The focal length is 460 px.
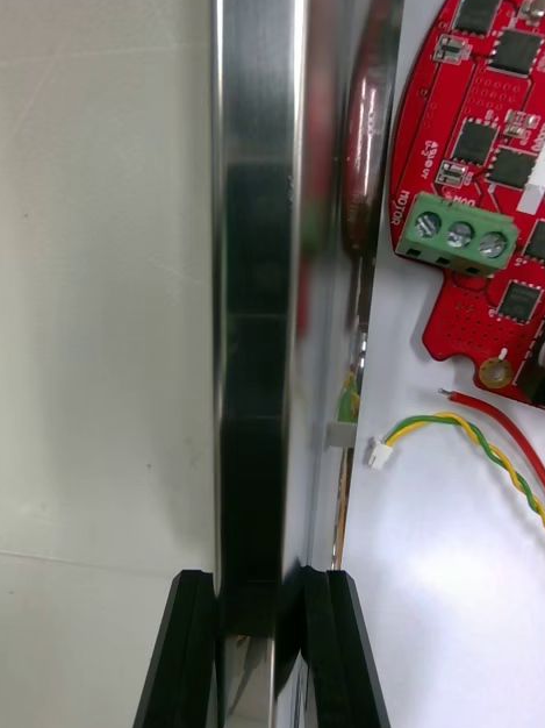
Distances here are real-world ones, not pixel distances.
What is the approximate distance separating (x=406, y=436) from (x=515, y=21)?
74mm

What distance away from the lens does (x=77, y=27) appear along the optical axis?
0.079 metres

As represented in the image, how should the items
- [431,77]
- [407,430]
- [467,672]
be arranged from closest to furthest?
[431,77]
[407,430]
[467,672]

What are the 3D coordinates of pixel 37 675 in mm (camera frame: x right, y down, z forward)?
(-70, 92, 134)

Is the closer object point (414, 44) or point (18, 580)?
point (414, 44)

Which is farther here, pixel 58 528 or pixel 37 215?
pixel 58 528

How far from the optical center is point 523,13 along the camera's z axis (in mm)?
69

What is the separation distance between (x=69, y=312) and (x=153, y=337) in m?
0.019

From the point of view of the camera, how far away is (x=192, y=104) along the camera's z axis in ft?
0.267

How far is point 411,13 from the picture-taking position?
0.239 feet

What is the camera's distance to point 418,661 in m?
0.118

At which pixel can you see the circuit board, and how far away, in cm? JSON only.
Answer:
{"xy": [483, 164], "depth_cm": 7.6}

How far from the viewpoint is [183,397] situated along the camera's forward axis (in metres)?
0.100

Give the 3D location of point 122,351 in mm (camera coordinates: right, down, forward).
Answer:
(-32, -3, 98)

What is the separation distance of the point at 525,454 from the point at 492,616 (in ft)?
0.148

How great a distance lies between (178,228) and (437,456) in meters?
0.071

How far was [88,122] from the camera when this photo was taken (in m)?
0.084

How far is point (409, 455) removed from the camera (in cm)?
9.9
